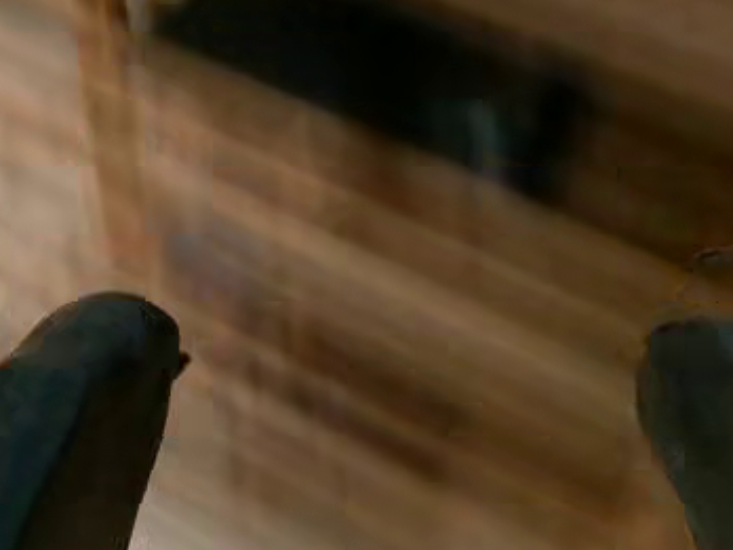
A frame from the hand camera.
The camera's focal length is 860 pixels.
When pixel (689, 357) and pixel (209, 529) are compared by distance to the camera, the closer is pixel (689, 357).
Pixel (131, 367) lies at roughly 85mm from the camera.
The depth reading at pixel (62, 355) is 76mm.
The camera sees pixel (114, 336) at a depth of 83mm.
